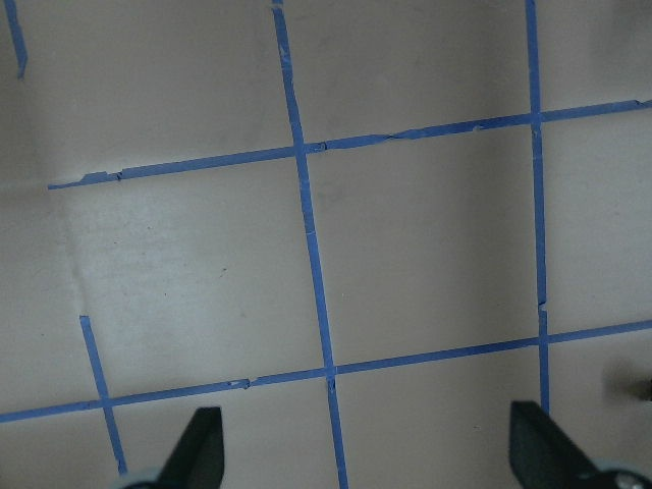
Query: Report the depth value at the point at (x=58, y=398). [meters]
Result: ~0.512 m.
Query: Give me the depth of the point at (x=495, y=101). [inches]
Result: ~18.3 in.
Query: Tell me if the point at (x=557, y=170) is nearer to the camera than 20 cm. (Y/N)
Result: N.
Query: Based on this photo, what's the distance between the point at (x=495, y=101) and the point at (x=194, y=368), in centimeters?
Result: ~41.6 cm.
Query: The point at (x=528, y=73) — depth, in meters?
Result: ~0.459 m.
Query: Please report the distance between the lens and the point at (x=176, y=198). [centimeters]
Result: ~47.0 cm.
